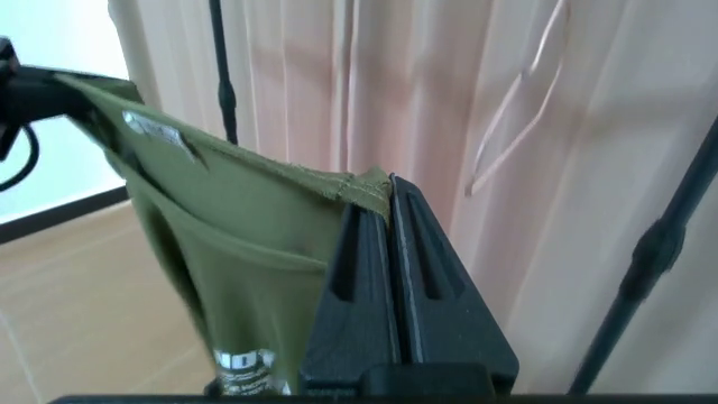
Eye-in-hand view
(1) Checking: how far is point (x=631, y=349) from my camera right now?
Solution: Around 739 millimetres.
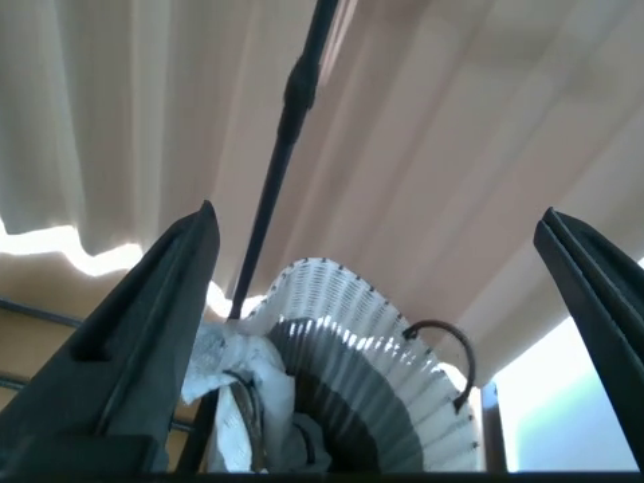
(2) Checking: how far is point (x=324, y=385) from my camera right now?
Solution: Around 913 millimetres.
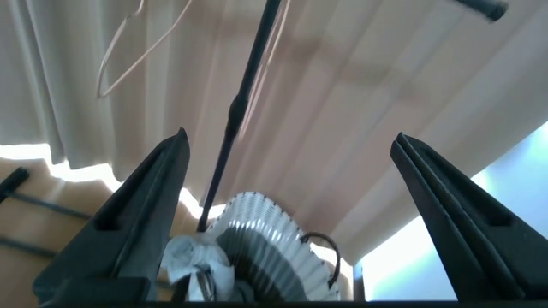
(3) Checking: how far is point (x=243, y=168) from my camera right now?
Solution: Around 1078 millimetres.
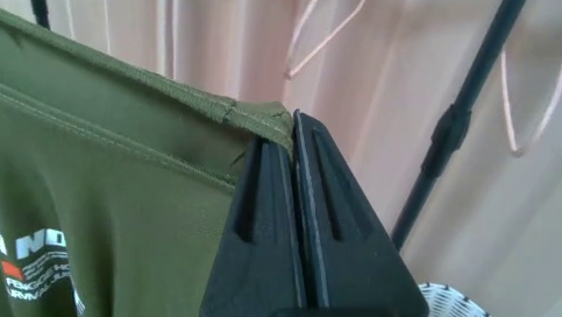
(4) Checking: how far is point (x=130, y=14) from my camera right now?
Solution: Around 843 millimetres.
